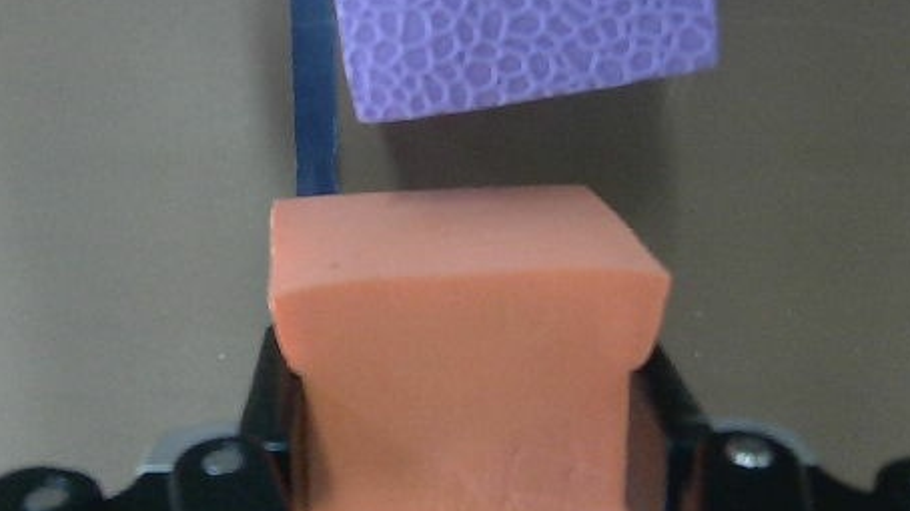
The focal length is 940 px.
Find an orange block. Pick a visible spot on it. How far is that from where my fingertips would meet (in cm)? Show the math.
Where the fingertips would meet: at (460, 372), depth ≈ 15.9 cm
Orange block: at (464, 329), depth ≈ 13.5 cm
Forward = object depth - fingertip depth = 13.5 - 15.9 = -2.4 cm
Right of the fingertips ≈ -0.1 cm
Down from the fingertips ≈ -1.2 cm
Total distance = √(forward² + right² + down²) = √((-2.4)² + (-0.1)² + (-1.2)²) = 2.7 cm
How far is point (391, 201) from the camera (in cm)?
17.5
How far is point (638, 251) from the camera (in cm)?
14.6
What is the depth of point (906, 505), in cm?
10.0
